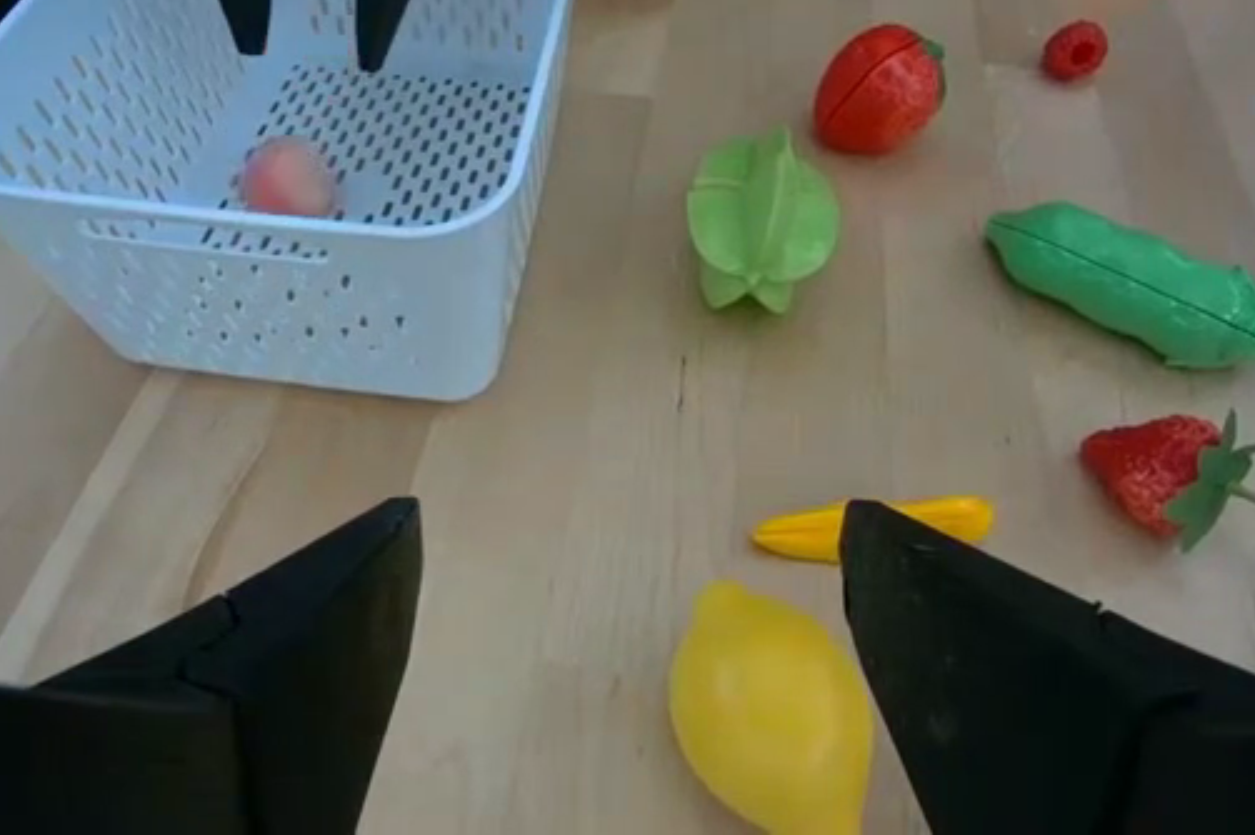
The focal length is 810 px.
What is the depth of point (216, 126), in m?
0.31
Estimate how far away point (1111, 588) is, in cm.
22.3
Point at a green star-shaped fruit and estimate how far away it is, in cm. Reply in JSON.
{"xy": [763, 221], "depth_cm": 24.8}
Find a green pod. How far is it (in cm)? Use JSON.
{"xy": [1128, 283], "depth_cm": 25.6}
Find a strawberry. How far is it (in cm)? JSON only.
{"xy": [1161, 476], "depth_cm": 22.1}
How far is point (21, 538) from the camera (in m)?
0.22
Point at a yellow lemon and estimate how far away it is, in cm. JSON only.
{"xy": [771, 711], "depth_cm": 17.0}
